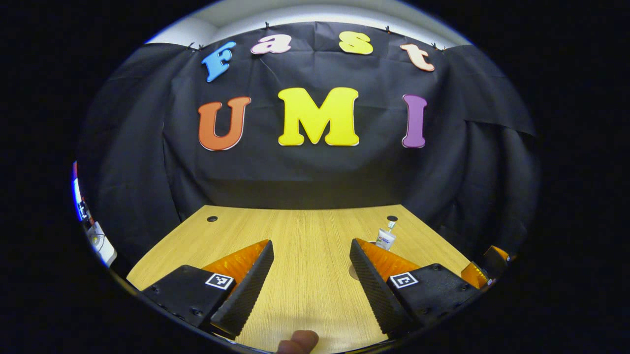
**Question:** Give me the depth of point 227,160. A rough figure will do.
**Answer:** 51 cm

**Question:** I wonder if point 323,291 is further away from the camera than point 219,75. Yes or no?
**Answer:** no

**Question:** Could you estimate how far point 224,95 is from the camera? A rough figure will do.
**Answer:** 42 cm

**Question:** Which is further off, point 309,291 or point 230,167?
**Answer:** point 230,167

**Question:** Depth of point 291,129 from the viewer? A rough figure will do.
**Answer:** 49 cm

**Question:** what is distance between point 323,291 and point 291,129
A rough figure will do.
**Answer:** 53 cm

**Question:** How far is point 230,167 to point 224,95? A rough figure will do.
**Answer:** 32 cm

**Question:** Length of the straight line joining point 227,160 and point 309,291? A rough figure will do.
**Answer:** 53 cm

